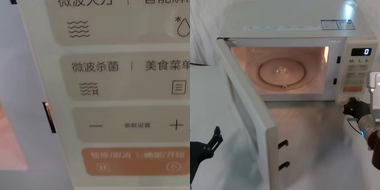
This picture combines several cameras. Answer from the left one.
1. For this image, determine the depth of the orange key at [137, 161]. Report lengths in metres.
0.138
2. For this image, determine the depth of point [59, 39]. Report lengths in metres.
0.107
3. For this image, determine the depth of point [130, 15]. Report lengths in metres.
0.097
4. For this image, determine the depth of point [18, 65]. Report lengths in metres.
0.118
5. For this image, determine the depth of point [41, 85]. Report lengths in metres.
0.121
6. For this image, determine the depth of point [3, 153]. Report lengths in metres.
0.221
